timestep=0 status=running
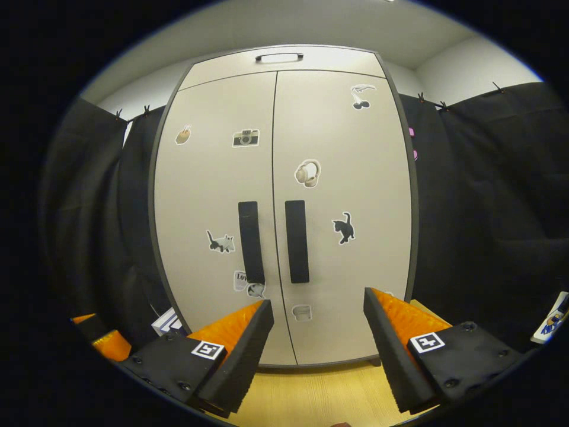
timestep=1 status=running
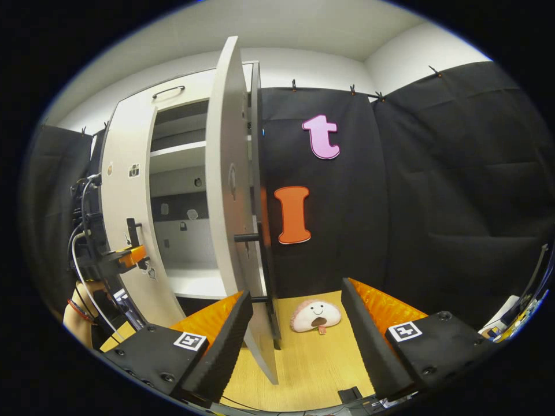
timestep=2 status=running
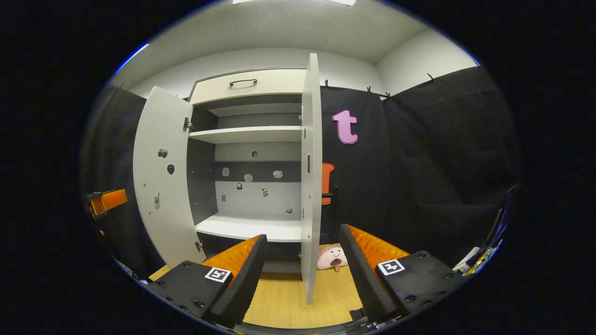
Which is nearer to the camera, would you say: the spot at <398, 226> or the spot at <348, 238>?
spot at <348, 238>
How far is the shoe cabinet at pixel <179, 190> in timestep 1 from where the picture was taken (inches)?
12.8
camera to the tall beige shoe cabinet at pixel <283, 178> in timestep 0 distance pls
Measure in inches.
12.7
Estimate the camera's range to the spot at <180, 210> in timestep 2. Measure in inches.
11.7
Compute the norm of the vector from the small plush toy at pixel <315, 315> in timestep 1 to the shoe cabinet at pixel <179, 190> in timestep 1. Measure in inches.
14.6
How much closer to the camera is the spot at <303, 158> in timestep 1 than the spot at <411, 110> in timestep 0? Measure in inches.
13.5
